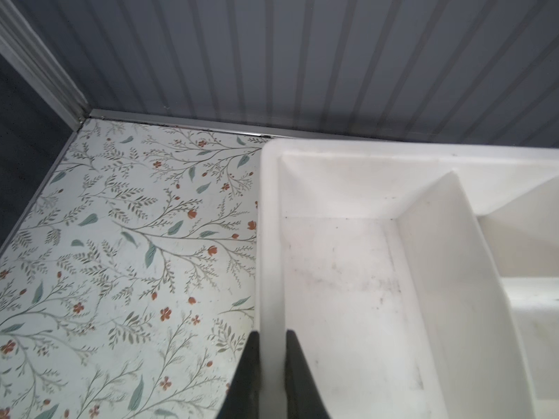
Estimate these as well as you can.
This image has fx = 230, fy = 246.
(1) Check: the point at column 115, row 76 nearer than 32 centimetres to camera? Return a boolean.
Solution: false
(2) What depth would a depth sensor at the camera report for the point at column 186, row 132 (centimetres)?
Solution: 47.3 centimetres
(3) So is the point at column 436, row 135 further from the camera than 100 centimetres, would you say? Return a boolean.
Solution: false
(4) Which of the point at column 168, row 111 and the point at column 348, row 68 is at the greater distance from the camera?
Solution: the point at column 168, row 111
(5) Tell me if the point at column 11, row 112 is nearer to the camera than 30 centimetres. Return a boolean.
Solution: false
(6) Under 20 centimetres from the camera, the point at column 510, row 118? Return a boolean.
Solution: false
